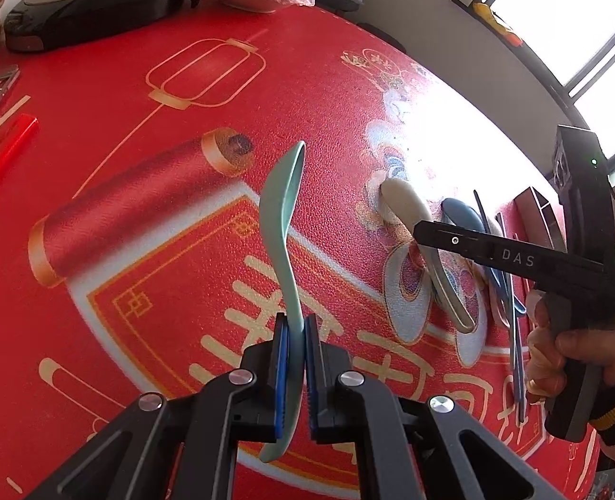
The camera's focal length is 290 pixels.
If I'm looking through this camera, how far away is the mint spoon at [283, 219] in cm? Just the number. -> 11.6
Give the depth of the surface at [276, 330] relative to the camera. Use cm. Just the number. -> 10.6
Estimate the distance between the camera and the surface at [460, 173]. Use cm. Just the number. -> 32.9
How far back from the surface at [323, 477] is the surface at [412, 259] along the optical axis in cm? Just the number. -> 9.6
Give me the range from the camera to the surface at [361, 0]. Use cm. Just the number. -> 71.5
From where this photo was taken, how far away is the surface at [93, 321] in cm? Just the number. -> 12.0
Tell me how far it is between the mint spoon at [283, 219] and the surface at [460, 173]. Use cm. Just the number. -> 30.8
